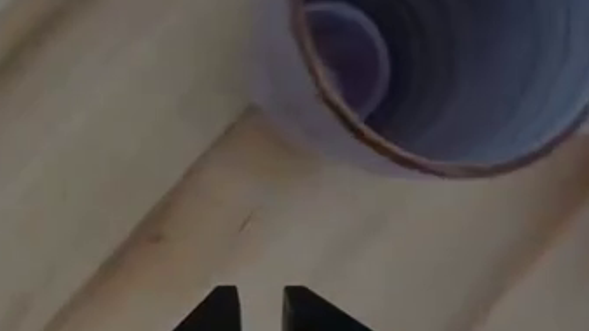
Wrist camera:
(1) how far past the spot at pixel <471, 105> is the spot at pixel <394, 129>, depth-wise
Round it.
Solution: approximately 0.03 metres
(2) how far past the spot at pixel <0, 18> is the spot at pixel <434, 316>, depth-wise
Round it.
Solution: approximately 0.05 metres
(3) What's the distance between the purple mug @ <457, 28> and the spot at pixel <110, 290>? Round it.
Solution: approximately 0.16 metres
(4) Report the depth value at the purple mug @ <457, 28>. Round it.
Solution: approximately 0.20 metres
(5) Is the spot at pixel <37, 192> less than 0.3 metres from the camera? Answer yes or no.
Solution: yes
